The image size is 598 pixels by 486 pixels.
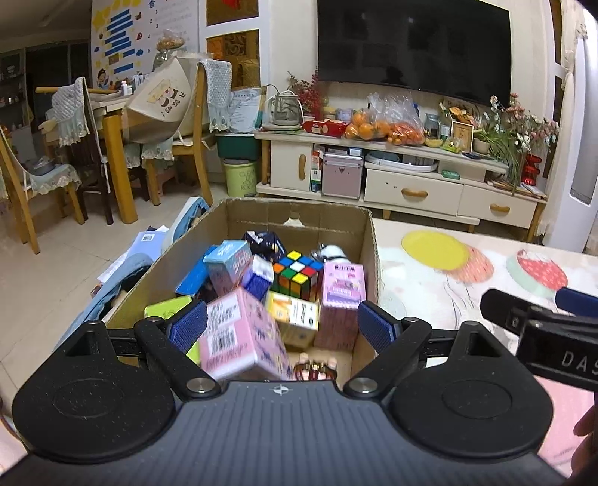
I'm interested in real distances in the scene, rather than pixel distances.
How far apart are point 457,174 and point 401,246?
107.7 cm

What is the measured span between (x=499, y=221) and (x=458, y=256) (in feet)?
3.97

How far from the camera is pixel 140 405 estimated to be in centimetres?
4.8

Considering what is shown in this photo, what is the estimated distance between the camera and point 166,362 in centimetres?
6.7

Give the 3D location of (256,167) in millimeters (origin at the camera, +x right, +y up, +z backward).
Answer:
(-154, 392, -1554)

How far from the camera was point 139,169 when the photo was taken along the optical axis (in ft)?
4.86

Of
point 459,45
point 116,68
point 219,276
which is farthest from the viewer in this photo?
point 116,68

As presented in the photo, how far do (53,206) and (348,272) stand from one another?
2.21 m

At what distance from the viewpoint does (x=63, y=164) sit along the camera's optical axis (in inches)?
46.64

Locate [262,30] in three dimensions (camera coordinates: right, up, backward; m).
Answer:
(-0.122, 1.224, -1.314)

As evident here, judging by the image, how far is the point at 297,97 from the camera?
1.35 metres

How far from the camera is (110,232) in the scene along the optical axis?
134.1 cm

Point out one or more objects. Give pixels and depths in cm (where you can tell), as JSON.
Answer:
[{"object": "TV cabinet", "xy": [411, 187], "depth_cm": 127.0}, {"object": "yellow carton", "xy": [295, 318], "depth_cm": 23.2}, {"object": "green bin", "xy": [239, 176], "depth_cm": 155.6}, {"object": "open cardboard box", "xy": [370, 254]}, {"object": "upright pink carton", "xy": [342, 295], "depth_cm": 23.3}, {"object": "light-blue carton", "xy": [228, 265]}]

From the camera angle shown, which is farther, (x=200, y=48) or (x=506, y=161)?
(x=200, y=48)

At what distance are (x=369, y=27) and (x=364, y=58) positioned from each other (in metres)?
0.20

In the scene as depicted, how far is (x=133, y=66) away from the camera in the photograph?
1.63 m

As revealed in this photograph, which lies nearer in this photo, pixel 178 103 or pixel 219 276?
pixel 219 276

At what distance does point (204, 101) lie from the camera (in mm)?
1235
